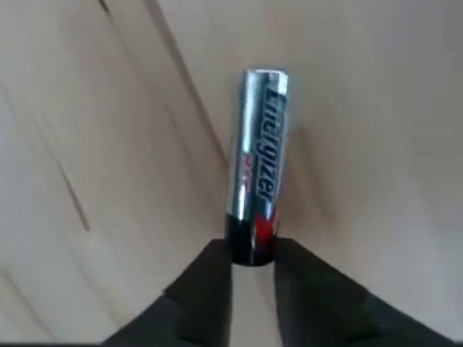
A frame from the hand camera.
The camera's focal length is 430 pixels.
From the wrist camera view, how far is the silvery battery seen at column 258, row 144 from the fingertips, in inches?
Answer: Roughly 1.2 inches.
